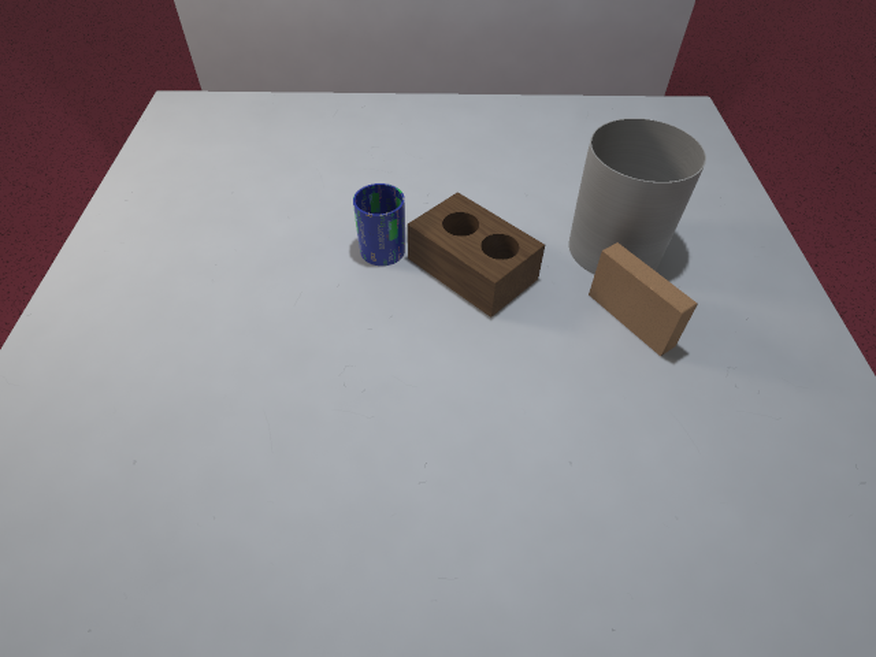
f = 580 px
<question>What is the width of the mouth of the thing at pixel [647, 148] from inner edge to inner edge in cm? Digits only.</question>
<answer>9.5</answer>
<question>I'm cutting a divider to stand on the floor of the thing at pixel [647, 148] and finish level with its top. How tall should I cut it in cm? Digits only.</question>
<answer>11.2</answer>
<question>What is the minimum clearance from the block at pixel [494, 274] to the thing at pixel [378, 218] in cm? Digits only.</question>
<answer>0.4</answer>
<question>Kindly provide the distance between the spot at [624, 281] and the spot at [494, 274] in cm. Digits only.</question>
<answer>11.1</answer>
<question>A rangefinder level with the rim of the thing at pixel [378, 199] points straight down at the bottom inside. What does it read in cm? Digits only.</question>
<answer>5.9</answer>
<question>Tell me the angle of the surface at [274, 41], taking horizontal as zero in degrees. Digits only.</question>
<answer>90</answer>
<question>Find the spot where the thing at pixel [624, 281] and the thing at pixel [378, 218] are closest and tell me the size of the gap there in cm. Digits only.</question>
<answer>18.1</answer>
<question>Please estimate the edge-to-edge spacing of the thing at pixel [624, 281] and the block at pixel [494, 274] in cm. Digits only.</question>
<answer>4.9</answer>
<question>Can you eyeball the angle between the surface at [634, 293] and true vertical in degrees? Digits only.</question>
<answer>0</answer>
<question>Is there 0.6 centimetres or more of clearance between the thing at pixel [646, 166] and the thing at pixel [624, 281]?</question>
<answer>yes</answer>
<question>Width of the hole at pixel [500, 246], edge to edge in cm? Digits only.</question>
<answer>3.5</answer>
